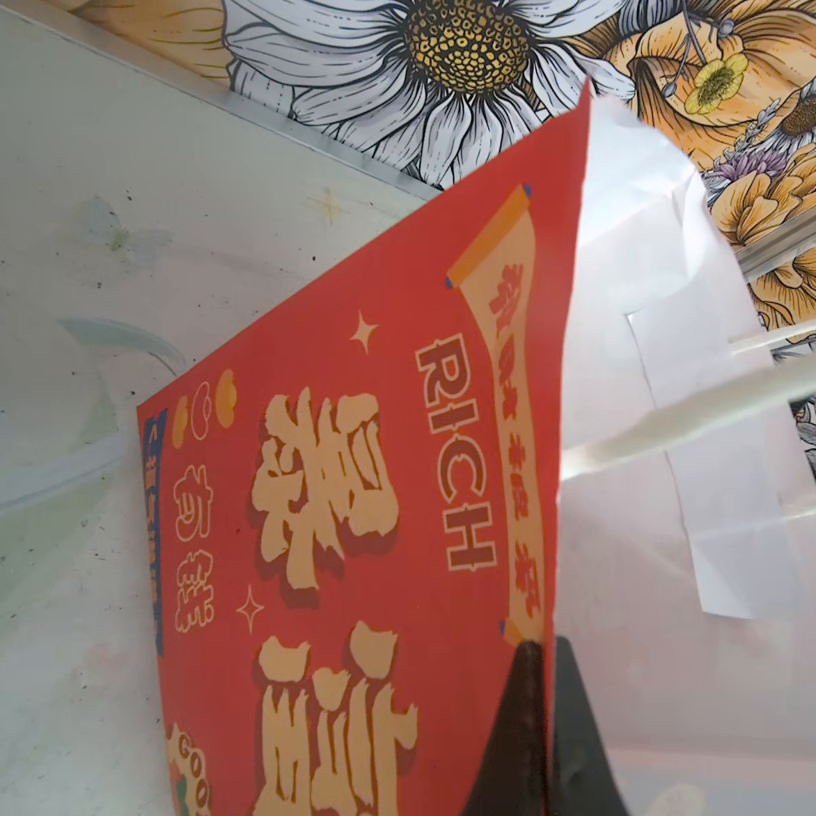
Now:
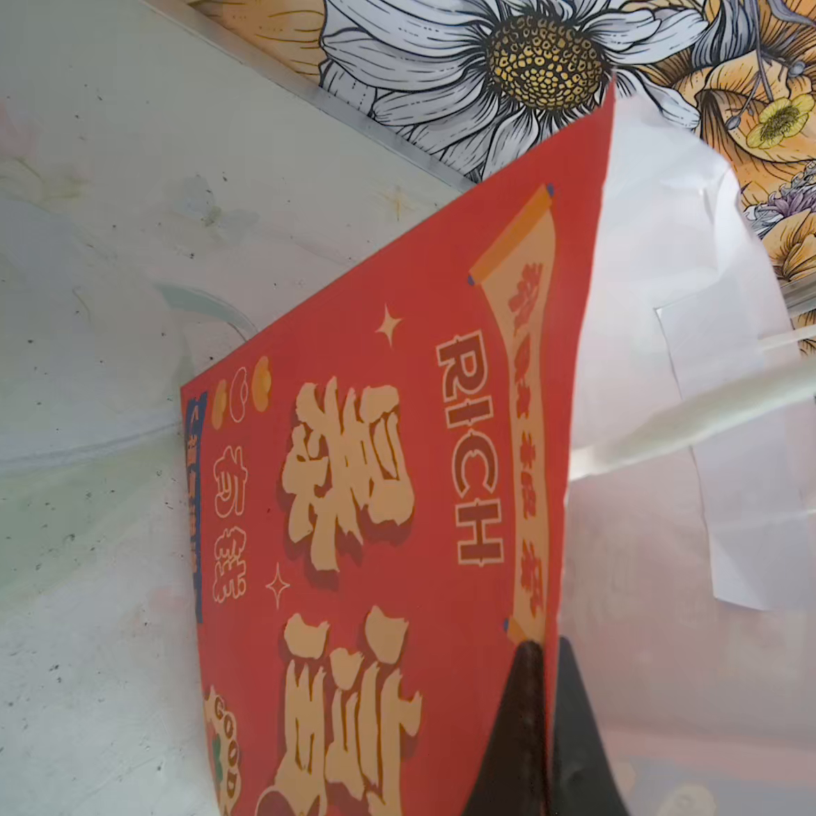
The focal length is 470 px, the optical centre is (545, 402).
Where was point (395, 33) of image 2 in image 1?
[303, 25]
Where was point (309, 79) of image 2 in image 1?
[218, 83]
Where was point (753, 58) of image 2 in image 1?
[681, 21]
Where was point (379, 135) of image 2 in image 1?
[303, 136]
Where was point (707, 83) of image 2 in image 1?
[638, 51]
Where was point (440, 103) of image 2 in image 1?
[364, 96]
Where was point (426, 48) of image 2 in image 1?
[340, 38]
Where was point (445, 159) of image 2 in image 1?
[377, 155]
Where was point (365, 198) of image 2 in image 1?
[292, 204]
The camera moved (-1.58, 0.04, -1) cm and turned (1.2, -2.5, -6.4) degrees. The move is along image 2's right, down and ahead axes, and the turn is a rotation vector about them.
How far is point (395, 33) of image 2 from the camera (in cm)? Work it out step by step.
Match in image 1: (303, 25)
Lens distortion: small, but non-square pixels can throw off triangulation
Depth ≈ 37.7 cm
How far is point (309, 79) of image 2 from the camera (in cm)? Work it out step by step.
Match in image 1: (218, 83)
Lens distortion: small, but non-square pixels can throw off triangulation
Depth ≈ 40.4 cm
